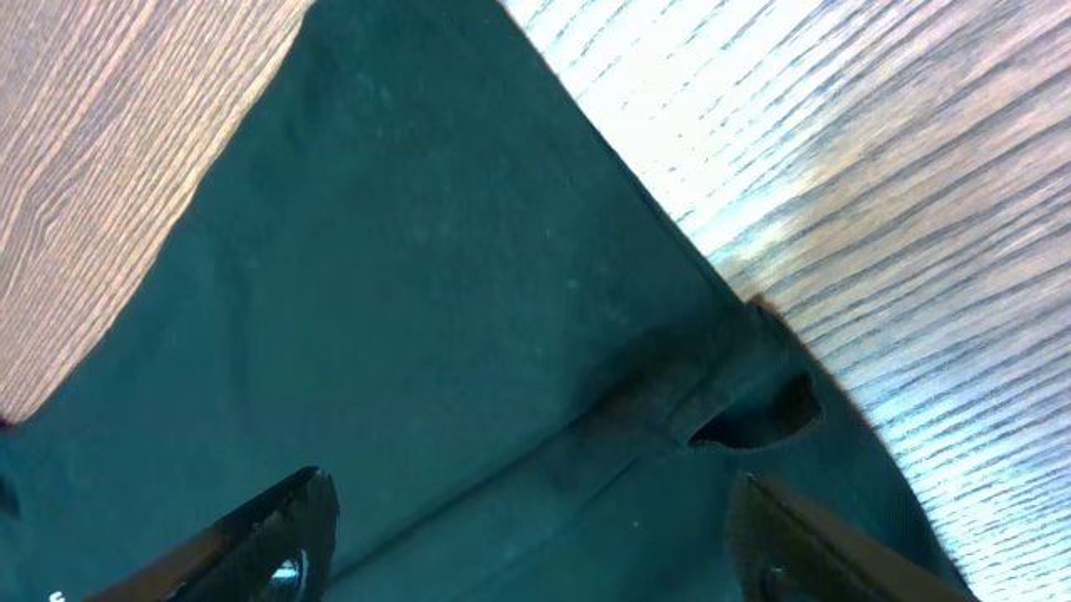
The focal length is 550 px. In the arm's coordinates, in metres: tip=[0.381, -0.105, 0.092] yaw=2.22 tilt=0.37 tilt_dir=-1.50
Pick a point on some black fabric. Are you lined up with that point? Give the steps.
Black fabric: at (425, 273)
Spot straight below the gripper: (622, 338)
Gap right in the picture ≈ -0.076 m
Gap up in the picture ≈ 0.017 m
Picture right, in the arm's axes = (cos(yaw), sin(yaw)) = (cos(2.22), sin(2.22)) = (-0.605, 0.797)
Picture up, in the arm's axes = (-sin(yaw), cos(yaw)) = (-0.797, -0.605)
Move = gap right × picture right + gap up × picture up = -0.076 × (-0.605, 0.797) + 0.017 × (-0.797, -0.605) = (0.032, -0.071) m
Target = tip + move = (0.381, -0.105) + (0.032, -0.071) = (0.413, -0.176) m
Length of the move = √(0.032² + (-0.071)²) = 0.078 m
Lined up (within 0.02 m)? 0.078 ≥ 0.02, so no
